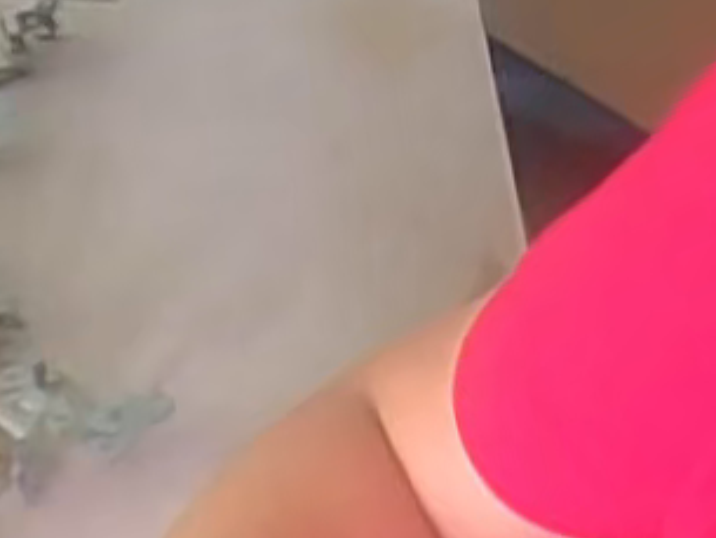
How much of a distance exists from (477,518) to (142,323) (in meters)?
0.206

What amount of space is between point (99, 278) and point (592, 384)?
0.269 metres

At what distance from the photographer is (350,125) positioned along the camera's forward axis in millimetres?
648

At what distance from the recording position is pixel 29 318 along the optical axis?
21.24 inches

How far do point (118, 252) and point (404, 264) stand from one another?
113mm

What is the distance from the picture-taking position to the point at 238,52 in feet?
2.199

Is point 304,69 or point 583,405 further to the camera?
point 304,69

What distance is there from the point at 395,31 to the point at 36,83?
0.165 m

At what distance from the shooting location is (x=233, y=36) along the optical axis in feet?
2.244

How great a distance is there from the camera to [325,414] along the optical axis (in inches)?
16.36

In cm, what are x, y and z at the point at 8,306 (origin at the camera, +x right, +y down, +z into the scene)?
(-12.7, 1.4, 53.7)

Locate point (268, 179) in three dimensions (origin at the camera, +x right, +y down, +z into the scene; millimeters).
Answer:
(-38, -37, 628)

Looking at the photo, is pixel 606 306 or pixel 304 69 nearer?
pixel 606 306

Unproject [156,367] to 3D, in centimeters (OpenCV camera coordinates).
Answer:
(-7.3, 3.6, 53.6)

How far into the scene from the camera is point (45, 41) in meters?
0.661

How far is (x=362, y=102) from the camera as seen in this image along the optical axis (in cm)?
65.8

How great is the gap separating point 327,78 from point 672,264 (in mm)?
353

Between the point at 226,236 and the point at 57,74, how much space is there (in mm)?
116

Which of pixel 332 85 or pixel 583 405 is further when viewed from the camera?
pixel 332 85

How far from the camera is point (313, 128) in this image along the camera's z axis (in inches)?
25.46

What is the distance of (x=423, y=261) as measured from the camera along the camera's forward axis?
0.596 metres
